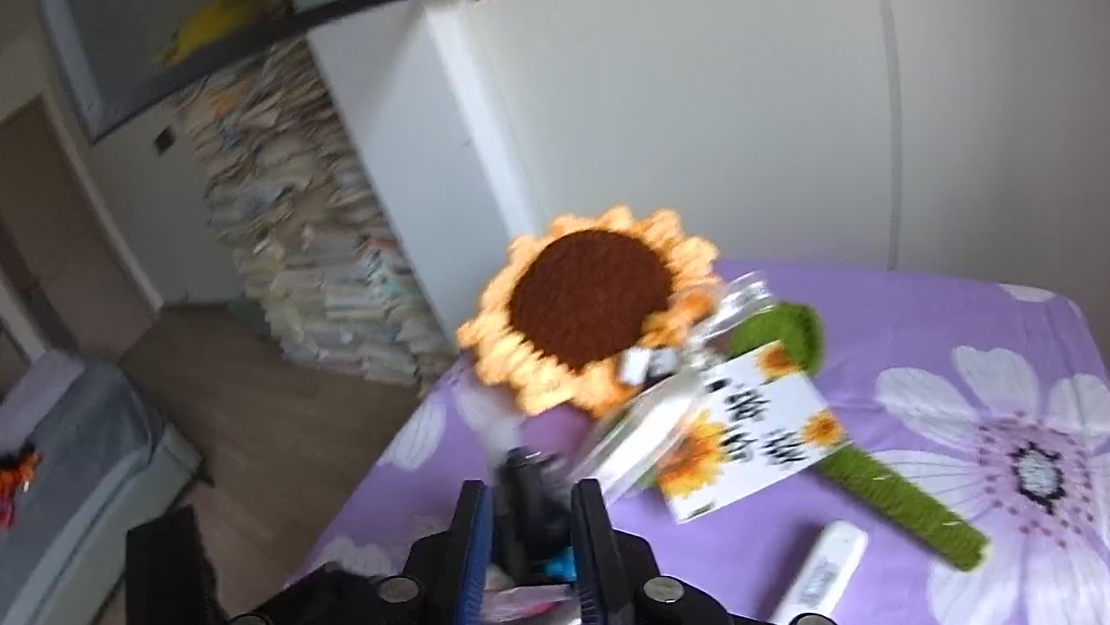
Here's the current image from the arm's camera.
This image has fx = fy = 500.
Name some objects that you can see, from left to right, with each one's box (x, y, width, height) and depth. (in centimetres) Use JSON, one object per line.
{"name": "book stack", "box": [176, 40, 278, 345], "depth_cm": 109.1}
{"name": "crochet sunflower", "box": [457, 206, 260, 212], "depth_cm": 35.5}
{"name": "white sunflower card", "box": [656, 342, 191, 179], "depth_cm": 27.1}

